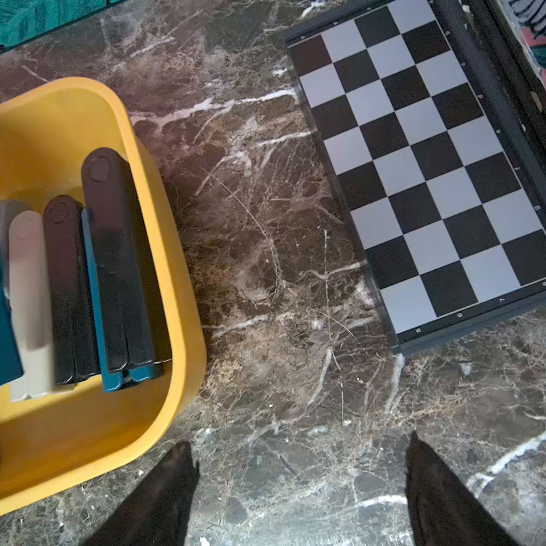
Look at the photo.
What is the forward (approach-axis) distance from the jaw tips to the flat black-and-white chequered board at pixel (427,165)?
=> 16.3cm
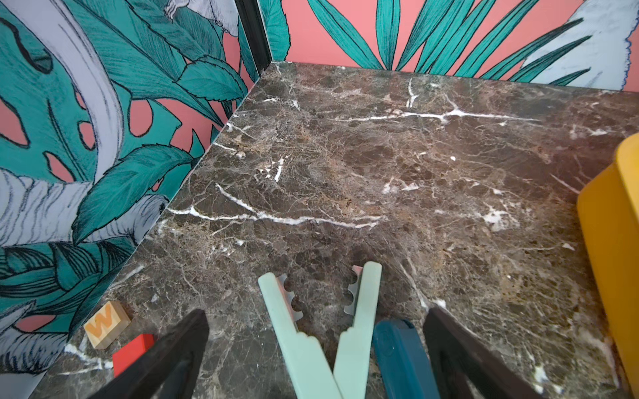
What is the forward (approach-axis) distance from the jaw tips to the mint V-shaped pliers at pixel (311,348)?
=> 4.8cm
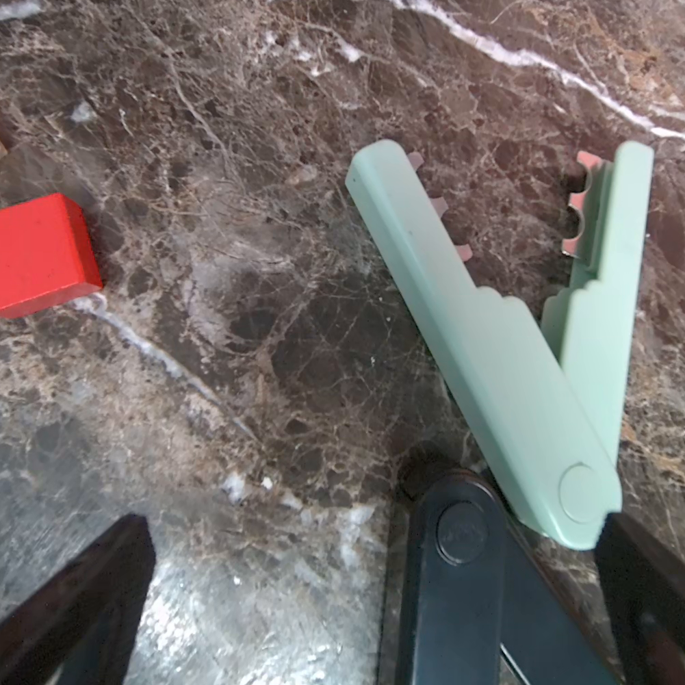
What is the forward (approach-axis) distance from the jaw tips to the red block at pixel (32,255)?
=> 7.1cm
